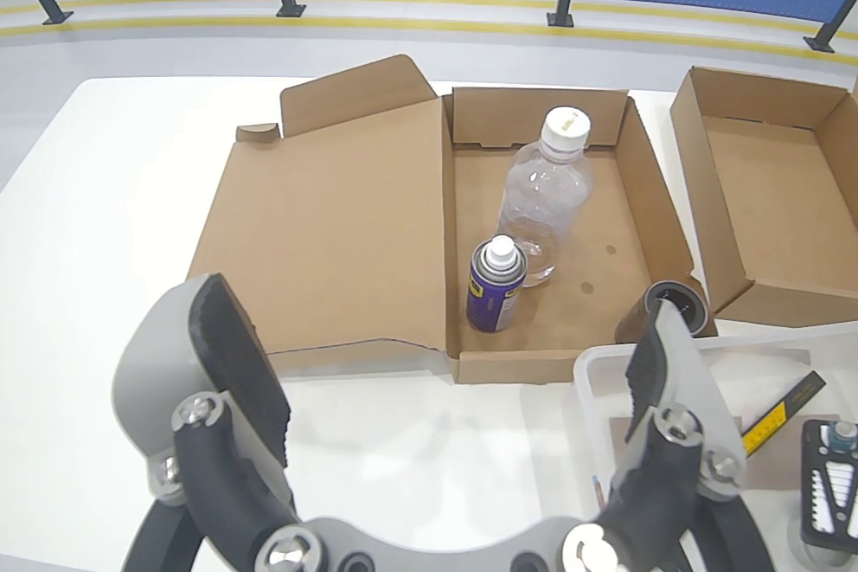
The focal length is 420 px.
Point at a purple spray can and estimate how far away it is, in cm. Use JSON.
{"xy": [493, 285], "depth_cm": 31.9}
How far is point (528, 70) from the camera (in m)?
1.975
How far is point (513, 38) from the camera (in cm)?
212.0
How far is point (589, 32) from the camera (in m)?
2.130
